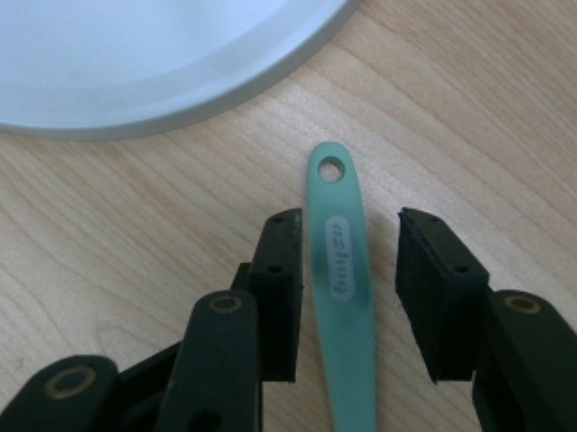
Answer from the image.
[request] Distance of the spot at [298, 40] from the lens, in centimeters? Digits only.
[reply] 11.2
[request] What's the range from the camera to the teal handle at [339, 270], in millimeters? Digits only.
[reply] 113
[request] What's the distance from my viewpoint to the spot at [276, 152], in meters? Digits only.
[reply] 0.123
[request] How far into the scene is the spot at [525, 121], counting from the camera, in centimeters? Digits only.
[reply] 11.9
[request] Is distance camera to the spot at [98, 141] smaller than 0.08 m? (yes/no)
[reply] No.
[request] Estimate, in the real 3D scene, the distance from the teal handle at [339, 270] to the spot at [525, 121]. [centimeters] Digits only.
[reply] 7.6
